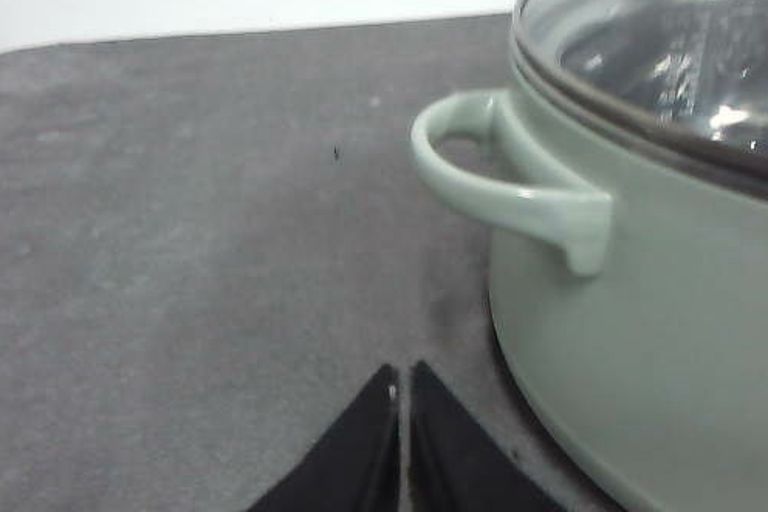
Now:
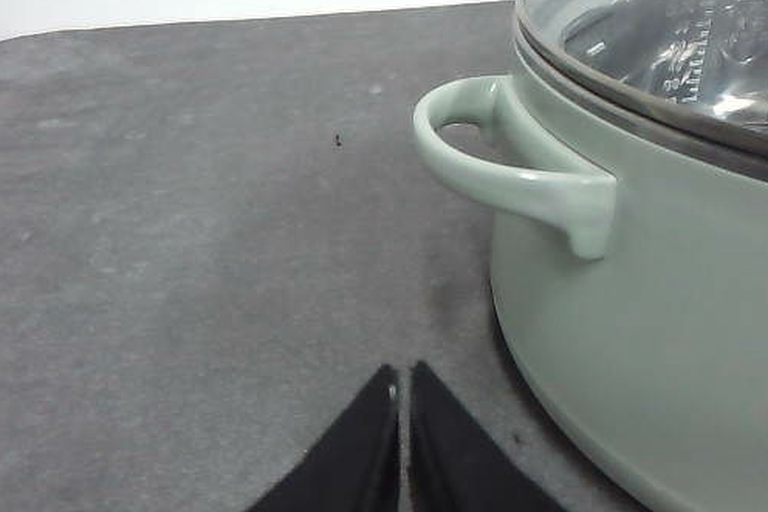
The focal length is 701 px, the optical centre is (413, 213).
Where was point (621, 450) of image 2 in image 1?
[621, 466]
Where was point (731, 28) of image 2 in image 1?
[726, 41]
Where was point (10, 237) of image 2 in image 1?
[9, 252]
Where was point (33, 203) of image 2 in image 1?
[32, 217]
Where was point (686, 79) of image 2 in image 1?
[682, 92]
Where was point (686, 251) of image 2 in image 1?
[683, 269]
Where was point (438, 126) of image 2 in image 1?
[436, 142]
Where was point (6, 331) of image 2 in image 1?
[6, 347]
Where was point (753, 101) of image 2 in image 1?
[748, 113]
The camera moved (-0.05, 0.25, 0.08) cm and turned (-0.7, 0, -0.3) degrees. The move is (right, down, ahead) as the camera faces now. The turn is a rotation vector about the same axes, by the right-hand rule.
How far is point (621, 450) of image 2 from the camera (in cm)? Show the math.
Same point in image 1: (621, 466)
Lens distortion: small
Without the rotation = (621, 466) rotated by (0.7, 0, 0.3) degrees = (619, 457)
Parallax in y = 457 − 450 = 7 px, too small to triangulate
Depth ≈ 21.6 cm
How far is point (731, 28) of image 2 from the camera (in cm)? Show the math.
Same point in image 1: (726, 41)
Lens distortion: small
Without the rotation = (726, 41) rotated by (0.7, 0, 0.3) degrees = (728, 34)
Parallax in y = 34 − 28 = 6 px, too small to triangulate
Depth ≈ 32.2 cm
